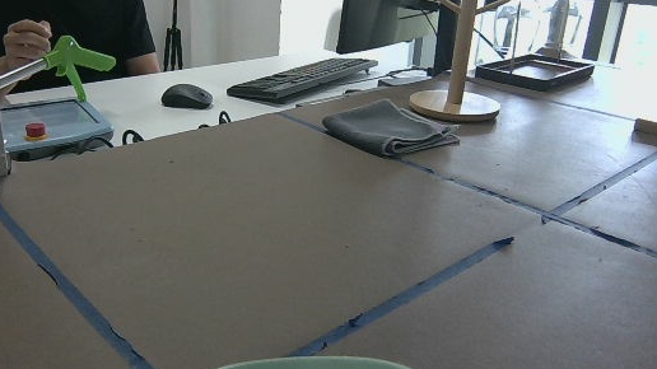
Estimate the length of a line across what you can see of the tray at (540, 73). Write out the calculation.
Physical span ≈ 22.3 cm
Edge pixels: (475, 72), (592, 72)
Span in the image = 592 - 475 = 117 px
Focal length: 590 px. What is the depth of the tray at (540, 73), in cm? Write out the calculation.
Depth = focal length × physical span / span in the image = 590 × 22.3 / 117 = 112.5 cm
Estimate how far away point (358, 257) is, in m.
0.470
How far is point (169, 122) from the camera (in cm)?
110.7
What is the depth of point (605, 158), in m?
0.694
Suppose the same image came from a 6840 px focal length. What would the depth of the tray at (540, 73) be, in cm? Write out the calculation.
Depth = focal length × physical span / span in the image = 6840 × 22.3 / 117 = 1303.7 cm
